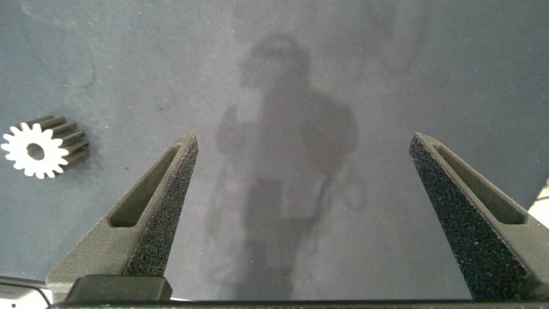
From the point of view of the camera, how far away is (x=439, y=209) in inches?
4.02

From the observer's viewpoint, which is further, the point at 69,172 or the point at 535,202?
the point at 535,202

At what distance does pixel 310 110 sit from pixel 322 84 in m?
0.03

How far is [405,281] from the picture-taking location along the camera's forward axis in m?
0.33

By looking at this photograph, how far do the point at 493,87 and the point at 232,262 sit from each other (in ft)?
1.03

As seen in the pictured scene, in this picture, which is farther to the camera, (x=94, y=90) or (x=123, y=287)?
(x=94, y=90)

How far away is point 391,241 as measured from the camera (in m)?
0.31

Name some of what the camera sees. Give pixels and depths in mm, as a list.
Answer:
- larger gear [36, 150]: 237 mm

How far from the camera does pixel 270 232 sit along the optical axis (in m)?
0.30

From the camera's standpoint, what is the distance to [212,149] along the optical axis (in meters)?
0.27

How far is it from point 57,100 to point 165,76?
102 millimetres

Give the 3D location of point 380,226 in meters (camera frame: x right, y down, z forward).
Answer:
(0.110, 0.077, 0.300)

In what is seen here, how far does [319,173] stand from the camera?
0.910 ft

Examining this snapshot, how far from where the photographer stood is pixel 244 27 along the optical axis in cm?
23.2

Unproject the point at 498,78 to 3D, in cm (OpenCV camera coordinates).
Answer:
(20.0, -7.0, 25.1)

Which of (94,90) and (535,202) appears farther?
(535,202)

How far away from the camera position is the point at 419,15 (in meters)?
0.23

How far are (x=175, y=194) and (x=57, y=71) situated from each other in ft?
0.74
